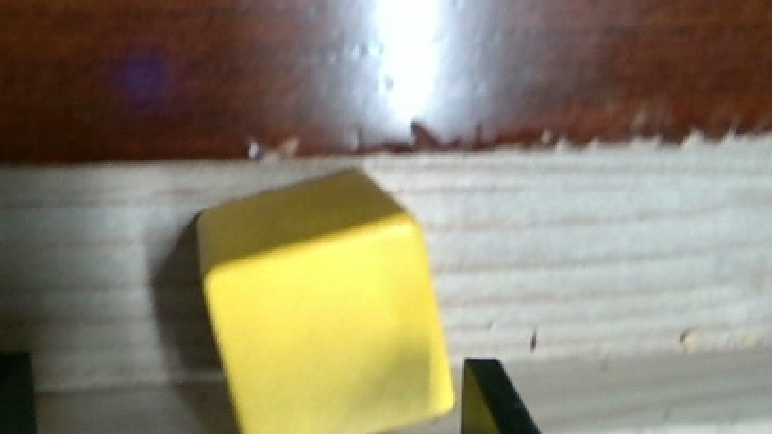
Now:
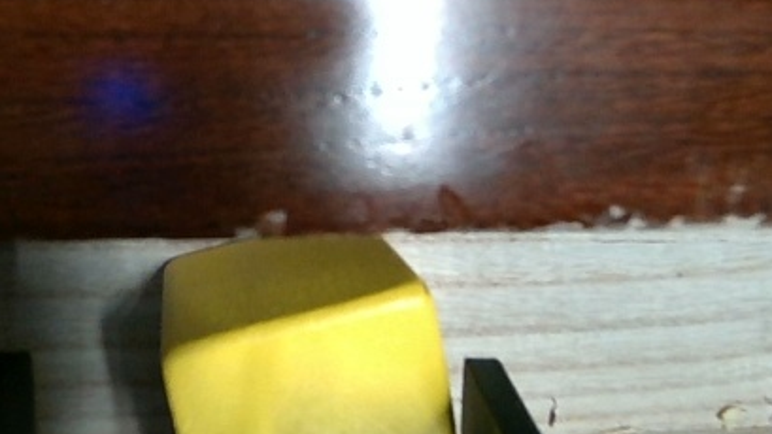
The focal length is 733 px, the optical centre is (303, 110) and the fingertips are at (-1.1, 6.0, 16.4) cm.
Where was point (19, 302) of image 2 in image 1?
[77, 250]
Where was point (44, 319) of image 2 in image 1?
[98, 264]
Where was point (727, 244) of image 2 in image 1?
[682, 190]
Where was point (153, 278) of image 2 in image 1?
[187, 228]
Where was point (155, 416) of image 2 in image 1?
[193, 344]
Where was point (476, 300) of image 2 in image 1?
[464, 242]
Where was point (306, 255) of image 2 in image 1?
[316, 199]
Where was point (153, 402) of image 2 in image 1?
[191, 332]
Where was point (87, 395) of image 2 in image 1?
[135, 328]
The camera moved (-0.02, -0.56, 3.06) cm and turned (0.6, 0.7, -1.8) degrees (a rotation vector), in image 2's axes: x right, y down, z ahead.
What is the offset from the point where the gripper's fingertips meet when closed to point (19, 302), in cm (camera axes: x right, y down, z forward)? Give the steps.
Match in image 1: (77, 250)
Lens distortion: small
With the camera's turn undone = (77, 250) rotated by (-0.6, -0.7, 1.8) degrees = (62, 251)
Parallax in y = 251 - 302 = -51 px
Pixels from centre = 251 - 110 = 141 px
Depth = (focal length × move down - pixels from centre × move ahead) / parallax = (733 × (-0.56) - 141 × 3.06) / (-51) = (-410.48 - 431.46) / (-51) = -841.94 / (-51) = 16.5 cm
Right of the camera = (x - centre x) × depth / focal length = (19 - 303) × 16.5 / 733 = -6.4 cm
Down from the camera = (y - centre y) × depth / focal length = (302 - 110) × 16.5 / 733 = 4.3 cm
From the fingertips = (right, down, depth) - fingertips = (-6.4, 4.3, 16.5) - (-1.1, 6.0, 16.4) = (-5.3, -1.7, 0.1) cm
Would closing now pinch that exact spot? no
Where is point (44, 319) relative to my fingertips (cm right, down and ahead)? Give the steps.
Match in image 1: (98, 264)
Lens distortion: small
With the camera's turn undone = (98, 264) rotated by (-0.6, -0.7, 1.8) degrees = (83, 266)
Parallax in y = 266 - 319 = -53 px
Pixels from centre = 266 - 110 = 156 px
Depth = (focal length × move down - pixels from centre × move ahead) / parallax = (733 × (-0.56) - 156 × 3.06) / (-53) = (-410.48 - 477.36) / (-53) = -887.84 / (-53) = 16.8 cm
Right of the camera = (x - centre x) × depth / focal length = (44 - 303) × 16.8 / 733 = -5.9 cm
Down from the camera = (y - centre y) × depth / focal length = (319 - 110) × 16.8 / 733 = 4.8 cm
From the fingertips = (right, down, depth) - fingertips = (-5.9, 4.8, 16.8) - (-1.1, 6.0, 16.4) = (-4.8, -1.2, 0.4) cm
Would closing now pinch that exact spot? maybe
